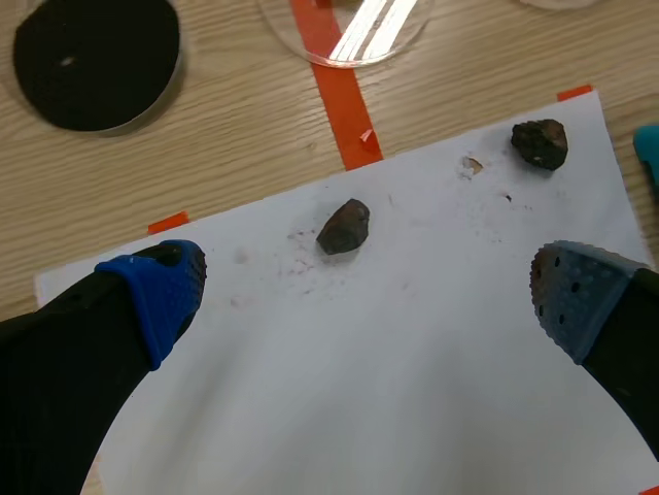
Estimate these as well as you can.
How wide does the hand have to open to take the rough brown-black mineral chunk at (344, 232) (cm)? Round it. about 2 cm
